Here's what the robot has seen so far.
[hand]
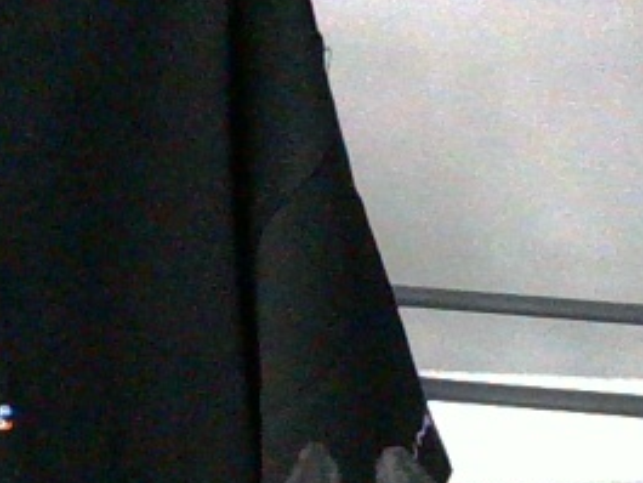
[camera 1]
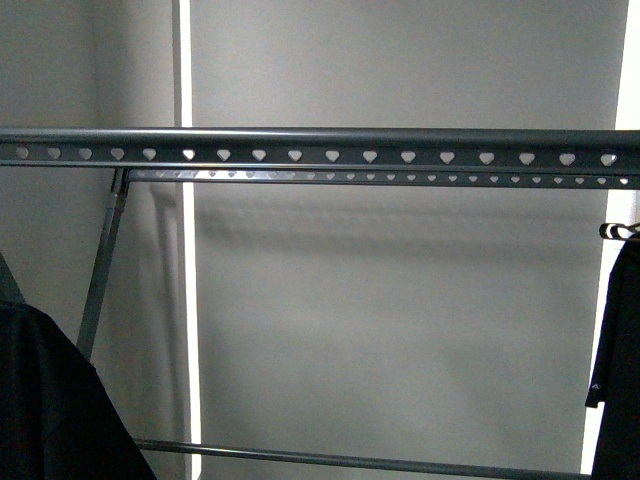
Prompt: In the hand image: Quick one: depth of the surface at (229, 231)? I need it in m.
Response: Relative to the camera, the surface at (229, 231) sits at a depth of 0.305 m.

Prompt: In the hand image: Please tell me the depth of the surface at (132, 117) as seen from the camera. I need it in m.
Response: The camera's distance to the surface at (132, 117) comes out to 0.291 m.

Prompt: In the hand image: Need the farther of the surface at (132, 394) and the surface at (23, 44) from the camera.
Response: Between the surface at (132, 394) and the surface at (23, 44), the one lying at greater depth is the surface at (132, 394).

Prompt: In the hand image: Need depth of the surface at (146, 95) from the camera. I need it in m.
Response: The distance between the lens and the surface at (146, 95) is 0.289 m.

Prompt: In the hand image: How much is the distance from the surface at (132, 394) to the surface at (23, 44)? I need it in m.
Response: The distance of the surface at (132, 394) from the surface at (23, 44) is about 0.120 m.

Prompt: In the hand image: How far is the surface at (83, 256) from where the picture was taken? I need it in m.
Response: From where the picture was taken, the surface at (83, 256) is about 0.308 m away.

